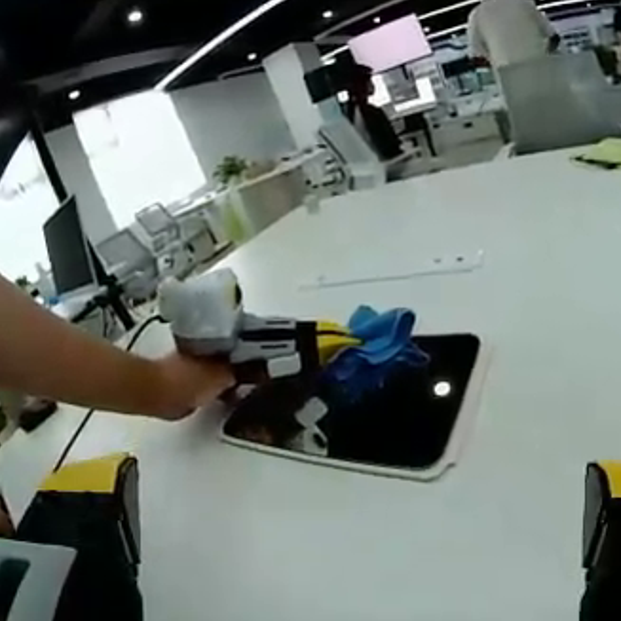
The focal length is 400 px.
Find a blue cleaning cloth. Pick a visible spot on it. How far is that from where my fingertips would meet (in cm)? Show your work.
Where the fingertips would meet: at (380, 449), depth ≈ 12.8 cm
Blue cleaning cloth: at (359, 371), depth ≈ 36.0 cm
Forward = object depth - fingertip depth = 36.0 - 12.8 = 23.2 cm
Right of the fingertips ≈ 0.0 cm
Down from the fingertips ≈ 2.2 cm
Total distance = √(forward² + right² + down²) = √(23.2² + 0.0² + 2.2²) = 23.3 cm
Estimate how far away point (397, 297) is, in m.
0.498
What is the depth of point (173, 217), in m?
4.087
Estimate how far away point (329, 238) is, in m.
0.857
